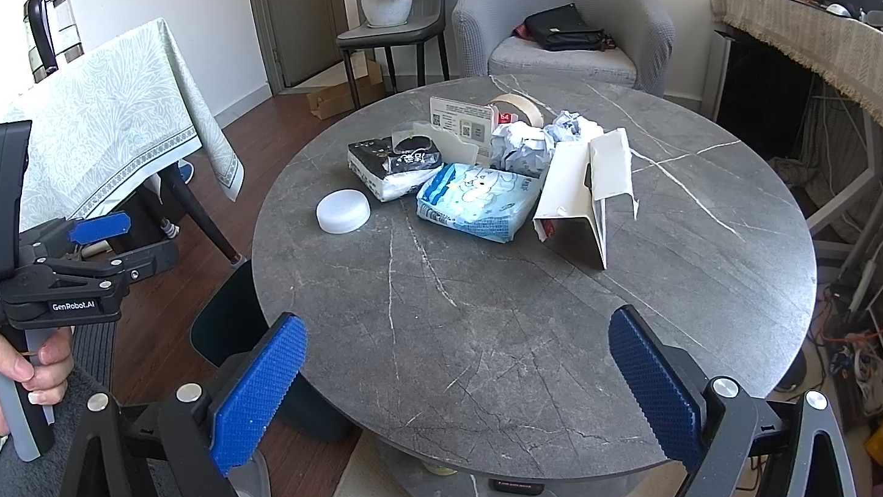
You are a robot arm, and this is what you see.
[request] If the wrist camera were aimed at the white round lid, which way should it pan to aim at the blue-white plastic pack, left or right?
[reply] Right
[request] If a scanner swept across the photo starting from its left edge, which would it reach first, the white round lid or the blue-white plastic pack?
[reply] The white round lid
